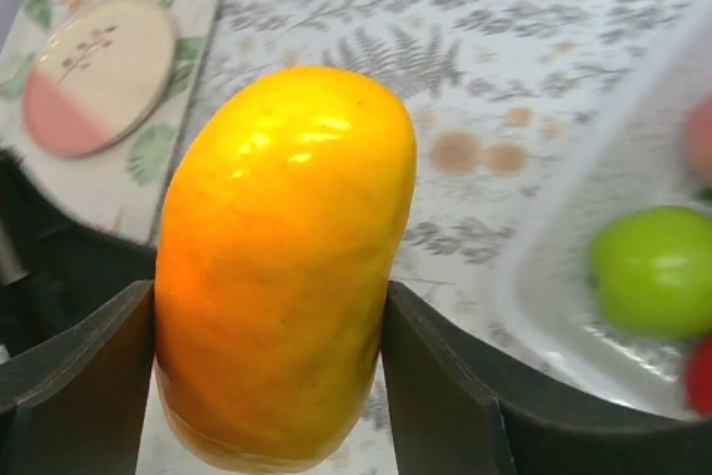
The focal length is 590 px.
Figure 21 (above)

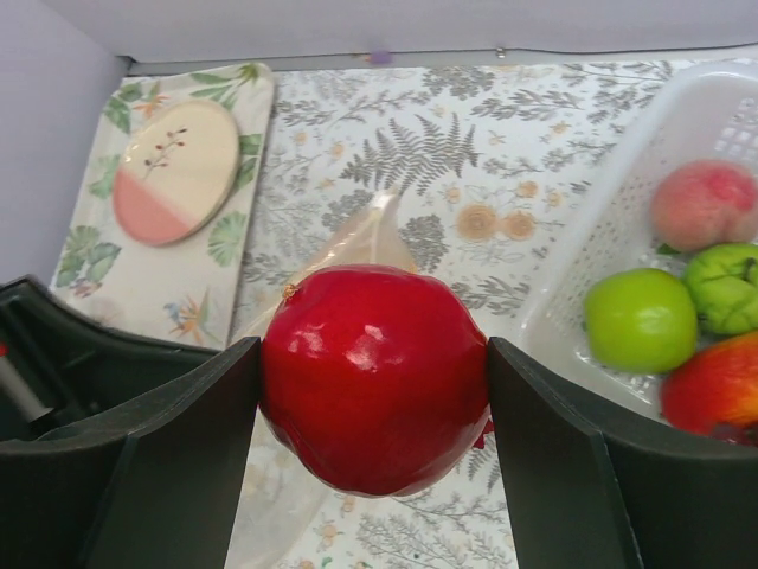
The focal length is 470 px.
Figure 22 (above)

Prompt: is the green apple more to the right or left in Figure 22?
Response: right

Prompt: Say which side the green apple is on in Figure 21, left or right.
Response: right

